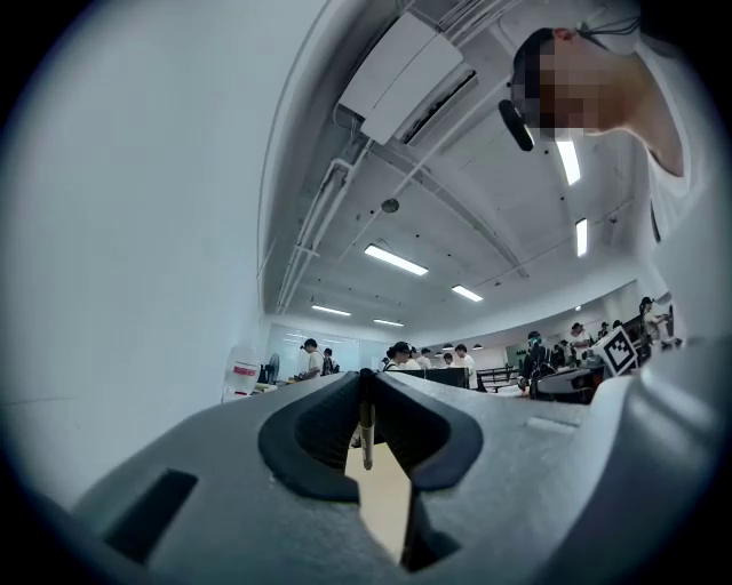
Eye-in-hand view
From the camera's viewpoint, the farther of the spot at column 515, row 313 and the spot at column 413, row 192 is the spot at column 515, row 313.
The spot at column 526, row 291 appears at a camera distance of 3.92 m.
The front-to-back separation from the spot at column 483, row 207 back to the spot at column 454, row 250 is 1.27 m.
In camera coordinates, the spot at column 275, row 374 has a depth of 4.04 m.
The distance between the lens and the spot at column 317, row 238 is 2.20 m.
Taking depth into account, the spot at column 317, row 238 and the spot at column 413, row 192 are 1.64 m apart.
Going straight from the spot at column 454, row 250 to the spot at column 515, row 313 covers 2.78 m.
